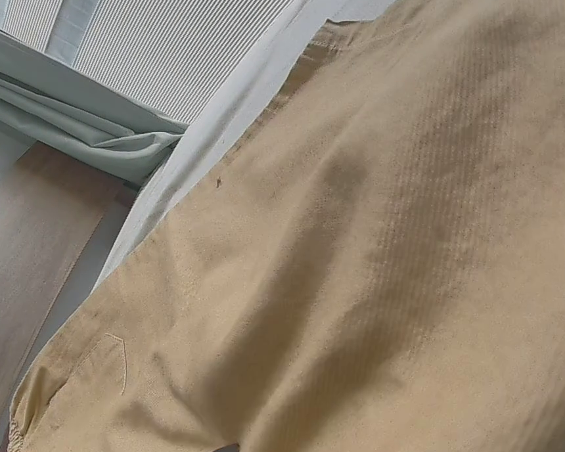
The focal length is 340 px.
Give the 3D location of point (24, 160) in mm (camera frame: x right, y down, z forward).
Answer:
(-926, -266, 1035)

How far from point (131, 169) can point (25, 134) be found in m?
0.463

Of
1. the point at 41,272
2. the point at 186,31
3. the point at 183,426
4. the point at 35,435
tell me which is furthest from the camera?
the point at 186,31

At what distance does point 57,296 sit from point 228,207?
37.37 inches

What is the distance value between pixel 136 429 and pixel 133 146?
1145 mm

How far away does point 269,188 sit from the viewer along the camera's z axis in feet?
0.539

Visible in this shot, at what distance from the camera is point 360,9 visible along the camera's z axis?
24.9cm

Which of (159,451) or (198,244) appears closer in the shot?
(159,451)

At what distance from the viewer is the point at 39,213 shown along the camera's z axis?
970 mm

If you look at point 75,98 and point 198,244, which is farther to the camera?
point 75,98

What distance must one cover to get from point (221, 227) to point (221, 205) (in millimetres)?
19

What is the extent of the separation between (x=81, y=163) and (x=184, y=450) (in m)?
1.365

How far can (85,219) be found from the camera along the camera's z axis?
108.2cm

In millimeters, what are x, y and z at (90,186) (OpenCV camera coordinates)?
(-714, -163, 1167)

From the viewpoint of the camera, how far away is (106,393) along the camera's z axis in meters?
0.184

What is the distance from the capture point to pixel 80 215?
42.30 inches

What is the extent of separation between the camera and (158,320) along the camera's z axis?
7.23 inches

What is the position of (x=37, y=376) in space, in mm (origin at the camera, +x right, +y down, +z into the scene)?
(-228, 136, 249)

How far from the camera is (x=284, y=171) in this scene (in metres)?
0.158

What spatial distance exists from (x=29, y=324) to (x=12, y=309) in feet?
0.221

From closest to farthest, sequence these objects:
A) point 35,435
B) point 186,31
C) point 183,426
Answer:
point 183,426 < point 35,435 < point 186,31

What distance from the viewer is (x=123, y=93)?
3.503 ft
